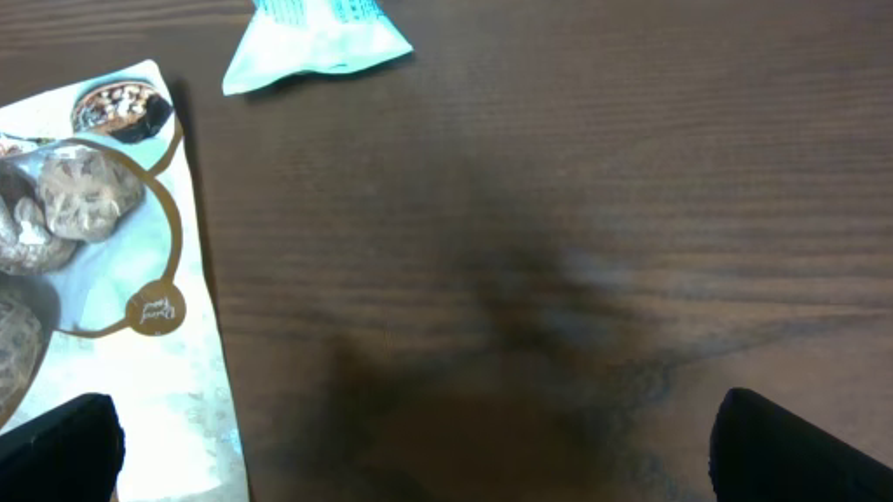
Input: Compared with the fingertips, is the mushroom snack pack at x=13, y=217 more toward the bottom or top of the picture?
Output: top
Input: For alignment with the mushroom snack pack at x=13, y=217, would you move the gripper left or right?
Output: left
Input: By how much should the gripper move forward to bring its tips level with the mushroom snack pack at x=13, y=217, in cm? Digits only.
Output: 13.1
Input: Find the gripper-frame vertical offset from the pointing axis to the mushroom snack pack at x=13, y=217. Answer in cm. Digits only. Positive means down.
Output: 2.2
